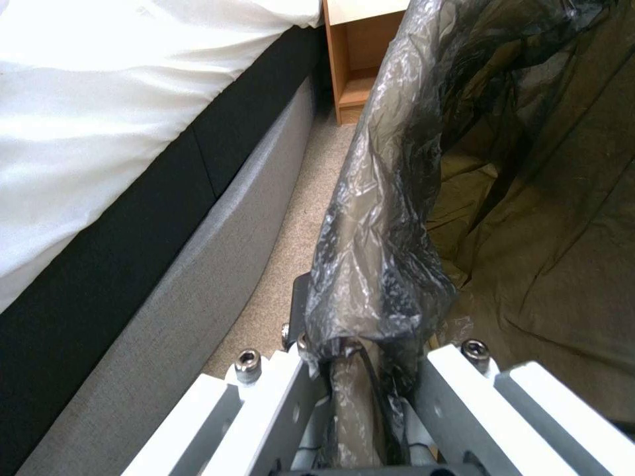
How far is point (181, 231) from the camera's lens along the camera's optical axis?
0.495m

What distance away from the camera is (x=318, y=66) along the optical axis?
1.083 m

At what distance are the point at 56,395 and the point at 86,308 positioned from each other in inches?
2.85

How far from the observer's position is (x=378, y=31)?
1.243m

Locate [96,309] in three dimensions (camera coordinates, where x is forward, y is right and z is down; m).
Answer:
(0.376, -0.260, 0.061)

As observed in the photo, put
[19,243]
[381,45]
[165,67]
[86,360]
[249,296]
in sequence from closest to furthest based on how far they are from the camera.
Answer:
[19,243], [86,360], [165,67], [249,296], [381,45]

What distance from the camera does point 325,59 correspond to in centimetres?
112.6

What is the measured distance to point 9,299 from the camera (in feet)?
0.971

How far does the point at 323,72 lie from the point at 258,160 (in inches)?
22.91

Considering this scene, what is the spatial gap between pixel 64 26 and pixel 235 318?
447 millimetres

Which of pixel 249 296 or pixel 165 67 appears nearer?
pixel 165 67

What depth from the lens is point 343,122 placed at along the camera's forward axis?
1.111 meters

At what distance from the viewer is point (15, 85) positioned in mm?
283

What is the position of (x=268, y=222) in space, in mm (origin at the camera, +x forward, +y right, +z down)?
(719, -109, -30)

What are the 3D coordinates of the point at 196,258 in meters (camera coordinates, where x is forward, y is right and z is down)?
(0.511, -0.191, 0.022)

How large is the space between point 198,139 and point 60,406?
325 millimetres

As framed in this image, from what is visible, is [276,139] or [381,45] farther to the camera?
[381,45]

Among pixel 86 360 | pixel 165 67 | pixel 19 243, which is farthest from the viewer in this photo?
pixel 165 67

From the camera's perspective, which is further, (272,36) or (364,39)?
(364,39)

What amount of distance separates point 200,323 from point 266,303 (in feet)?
0.541

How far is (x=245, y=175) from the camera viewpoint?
0.638 metres

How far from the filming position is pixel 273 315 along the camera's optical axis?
66.8 cm

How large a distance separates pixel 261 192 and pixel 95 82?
0.349 m
